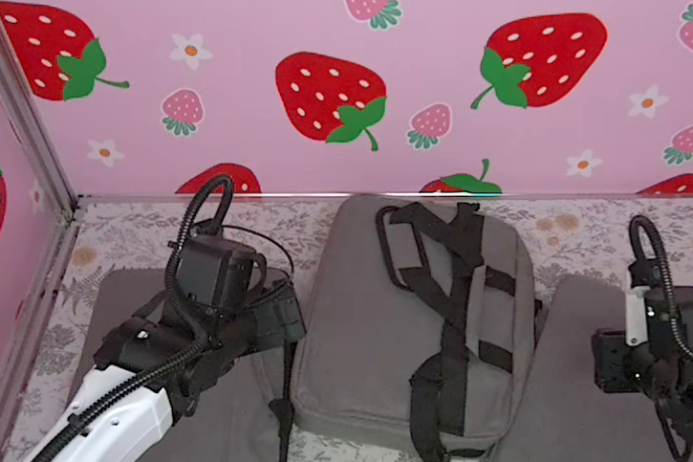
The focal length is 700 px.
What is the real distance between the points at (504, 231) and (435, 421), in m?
0.37
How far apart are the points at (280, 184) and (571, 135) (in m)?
0.51
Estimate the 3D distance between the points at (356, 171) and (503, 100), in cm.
28.0
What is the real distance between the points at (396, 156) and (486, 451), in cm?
53.6
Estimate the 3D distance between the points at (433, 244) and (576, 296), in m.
0.24
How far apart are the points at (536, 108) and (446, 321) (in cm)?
39.7
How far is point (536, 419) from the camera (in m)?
0.92
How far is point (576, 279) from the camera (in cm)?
112.6
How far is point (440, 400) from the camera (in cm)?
93.1
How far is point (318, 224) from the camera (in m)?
1.20
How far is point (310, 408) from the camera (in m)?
0.91
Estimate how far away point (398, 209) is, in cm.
111.5
